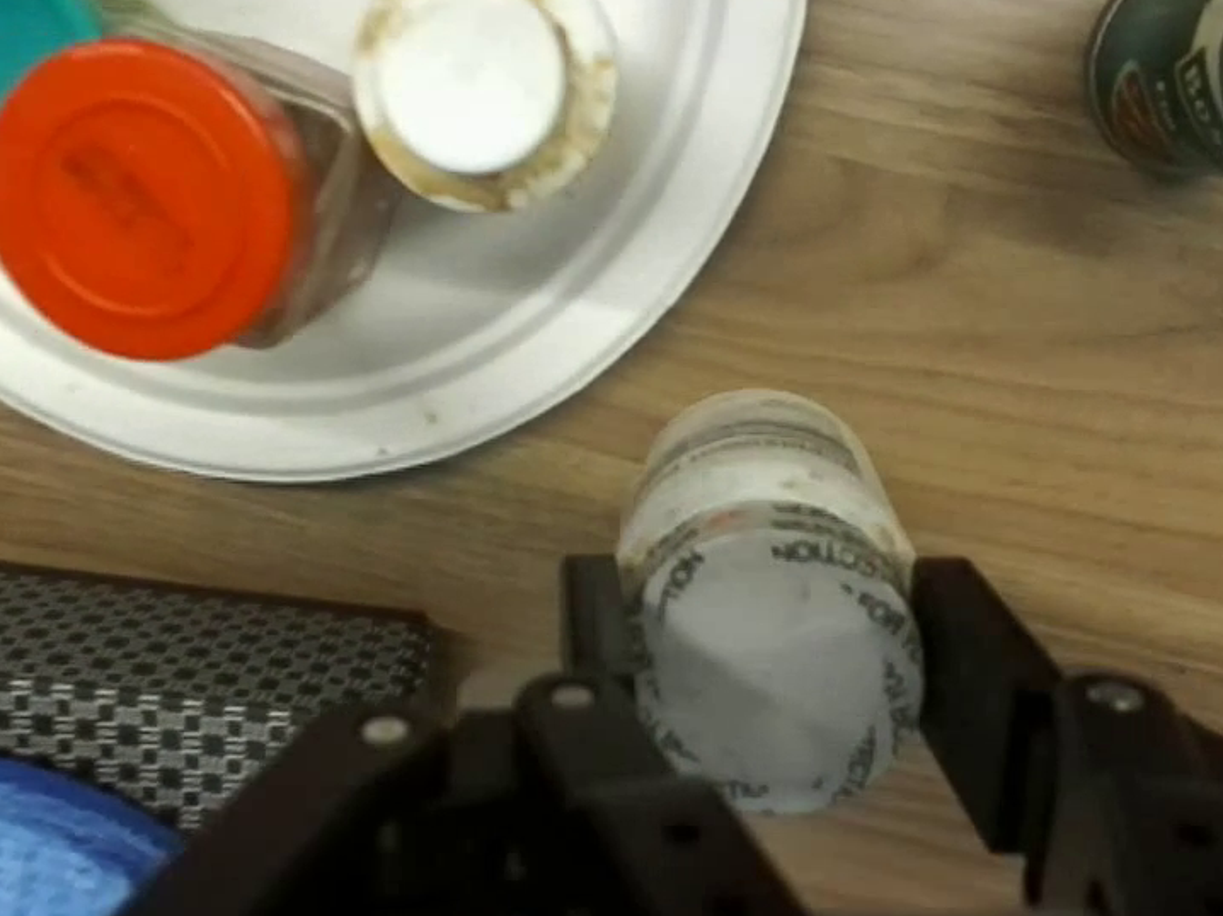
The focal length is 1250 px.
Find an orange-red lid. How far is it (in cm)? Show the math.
Pixel: (149, 179)
Opposite edges: (70, 333), (214, 63)
Apparent size = √((214 - 70)² + (333 - 63)²) = 306 px
Real size ≈ 4.3 cm
Depth = focal length × real size / apparent size = 1250 × 4.3 / 306 = 17.6 cm
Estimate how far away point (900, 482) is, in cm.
28.7
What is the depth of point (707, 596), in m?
0.158
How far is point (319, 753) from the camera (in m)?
0.114
